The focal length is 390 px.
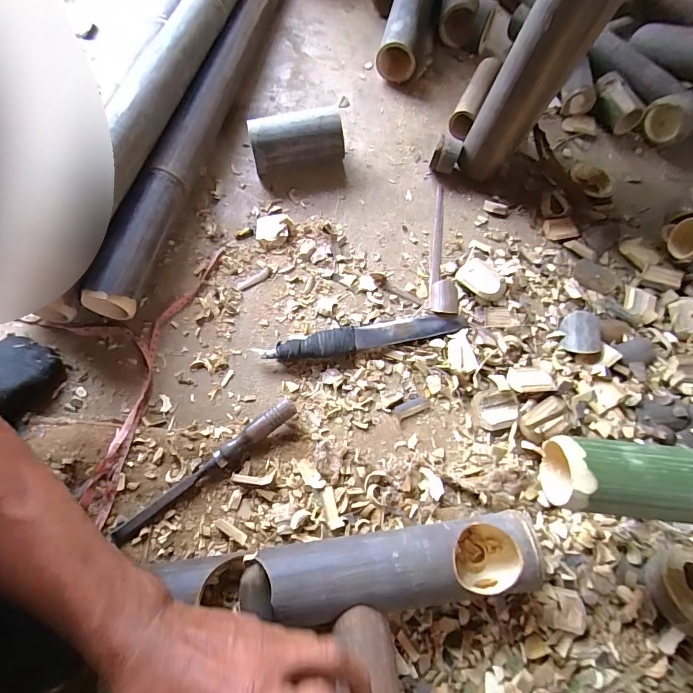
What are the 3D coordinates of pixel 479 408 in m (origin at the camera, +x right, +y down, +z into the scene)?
(0.168, 0.079, 0.500)

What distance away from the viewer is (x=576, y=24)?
450 mm

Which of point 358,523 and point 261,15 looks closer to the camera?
point 358,523

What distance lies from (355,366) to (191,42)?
52.4cm

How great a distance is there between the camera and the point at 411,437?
0.493 m

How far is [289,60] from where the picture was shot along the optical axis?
2.430 feet

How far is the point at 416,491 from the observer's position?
0.464 m

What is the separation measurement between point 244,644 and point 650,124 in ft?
2.964

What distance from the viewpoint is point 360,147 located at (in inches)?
26.28

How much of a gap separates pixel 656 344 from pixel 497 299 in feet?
0.716

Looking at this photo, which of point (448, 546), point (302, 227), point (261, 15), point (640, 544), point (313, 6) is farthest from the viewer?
point (313, 6)

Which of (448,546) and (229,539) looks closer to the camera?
(448,546)

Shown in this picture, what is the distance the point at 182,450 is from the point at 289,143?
45.8 cm

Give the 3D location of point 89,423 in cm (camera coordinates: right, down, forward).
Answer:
(-31.4, 9.4, 47.9)

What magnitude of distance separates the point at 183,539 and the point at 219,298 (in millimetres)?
304

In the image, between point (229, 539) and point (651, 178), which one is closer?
point (229, 539)

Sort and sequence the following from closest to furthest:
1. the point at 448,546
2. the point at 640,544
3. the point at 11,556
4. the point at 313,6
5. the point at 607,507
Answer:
1. the point at 11,556
2. the point at 607,507
3. the point at 448,546
4. the point at 640,544
5. the point at 313,6

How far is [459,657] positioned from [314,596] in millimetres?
172

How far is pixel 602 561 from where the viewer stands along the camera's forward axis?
0.428m

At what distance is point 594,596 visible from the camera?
1.354ft

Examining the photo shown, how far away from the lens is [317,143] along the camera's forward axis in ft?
1.962

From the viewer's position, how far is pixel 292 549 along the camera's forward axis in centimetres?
40.1

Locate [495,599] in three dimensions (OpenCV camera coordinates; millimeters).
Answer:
(158, 268, 418)
